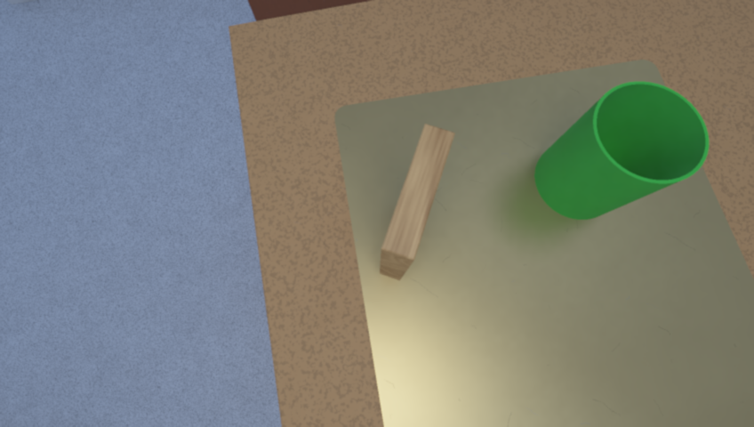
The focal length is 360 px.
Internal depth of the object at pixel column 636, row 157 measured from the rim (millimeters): 97
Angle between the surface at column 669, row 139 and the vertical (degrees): 0
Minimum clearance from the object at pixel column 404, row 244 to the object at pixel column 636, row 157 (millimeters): 116
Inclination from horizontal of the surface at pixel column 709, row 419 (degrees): 0
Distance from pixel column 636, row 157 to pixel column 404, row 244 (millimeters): 276
